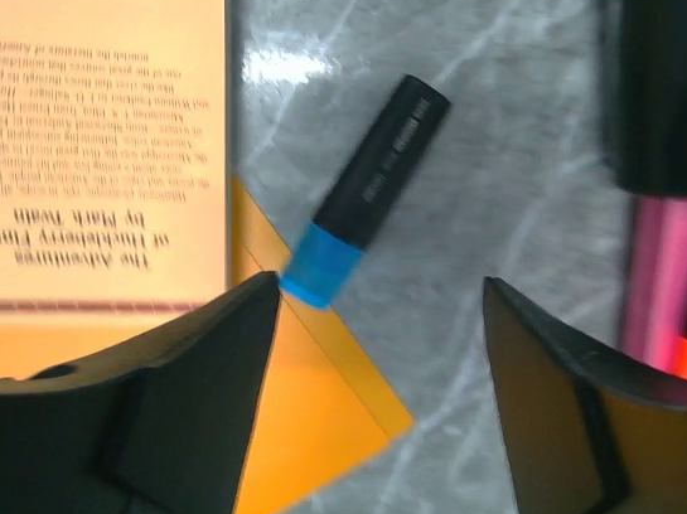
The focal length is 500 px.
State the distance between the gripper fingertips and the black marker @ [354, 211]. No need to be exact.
6 cm.
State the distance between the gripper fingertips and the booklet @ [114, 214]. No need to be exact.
11 cm.
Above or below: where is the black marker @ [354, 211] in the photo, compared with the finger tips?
Above.
